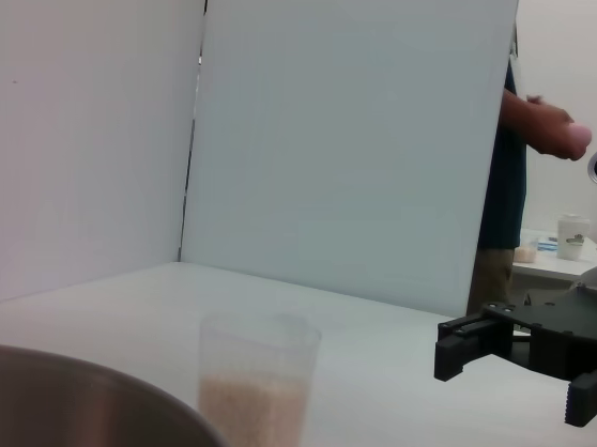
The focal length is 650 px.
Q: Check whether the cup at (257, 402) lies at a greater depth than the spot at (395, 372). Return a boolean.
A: False
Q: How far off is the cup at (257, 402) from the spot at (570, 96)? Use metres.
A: 2.113
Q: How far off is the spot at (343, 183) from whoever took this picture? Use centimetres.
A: 82.0
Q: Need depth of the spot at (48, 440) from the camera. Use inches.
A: 12.6
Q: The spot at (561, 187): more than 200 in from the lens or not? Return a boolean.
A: False
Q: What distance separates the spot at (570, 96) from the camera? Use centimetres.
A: 218.9
